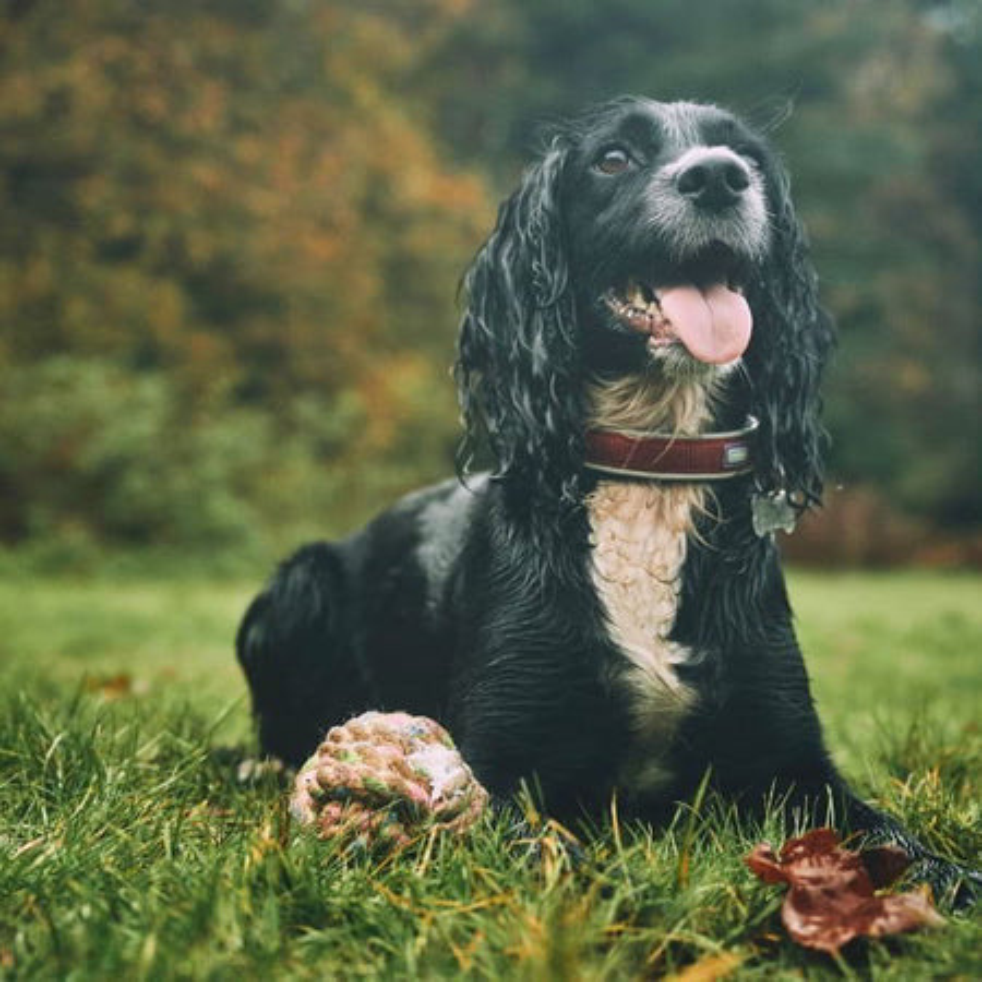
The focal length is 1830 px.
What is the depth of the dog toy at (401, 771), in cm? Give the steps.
Opposite edges: (290, 795), (488, 795)
Actual size ≈ 10.1 cm
Apparent size = 488 − 290 = 198 px
Distance from the camera = focal length × actual size / apparent size = 1830 × 10.1 / 198 = 93.3 cm
